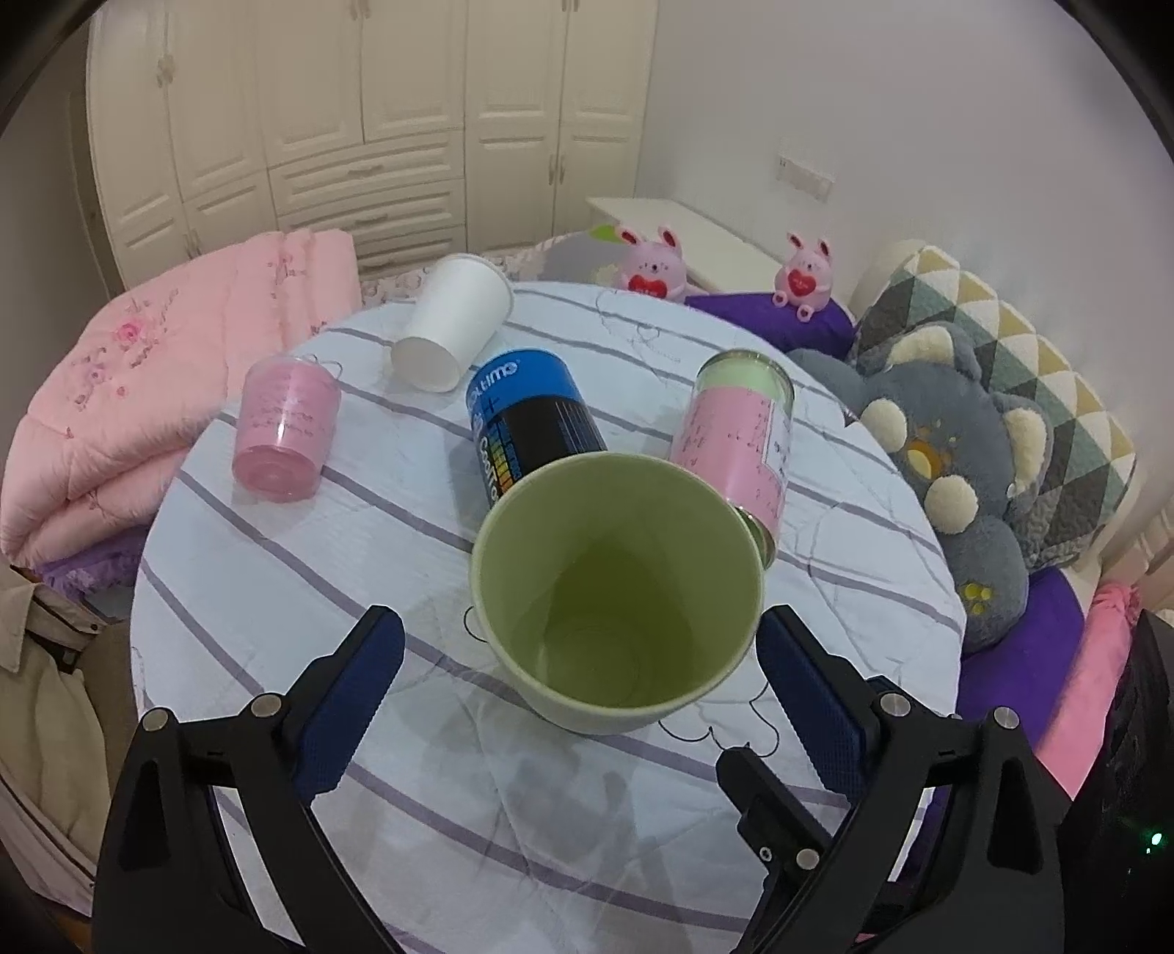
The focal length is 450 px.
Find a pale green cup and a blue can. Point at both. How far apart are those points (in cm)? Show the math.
Pale green cup: pixel (617, 581), depth ~ 18.1 cm
Blue can: pixel (527, 412), depth ~ 21.1 cm
Gap in the image plane ~ 8.3 cm
Depth gap = 21.1 - 18.1 = 3.0 cm
Distance = sqrt(gap in the image plane**2 + depth gap**2) = sqrt(8.3**2 + 3.0**2) = 8.8 cm
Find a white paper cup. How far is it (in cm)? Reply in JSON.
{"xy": [467, 296], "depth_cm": 28.6}
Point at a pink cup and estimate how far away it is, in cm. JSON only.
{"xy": [291, 398], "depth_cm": 21.7}
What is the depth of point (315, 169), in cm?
117.8
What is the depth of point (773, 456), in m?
0.203
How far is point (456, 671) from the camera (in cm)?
18.4
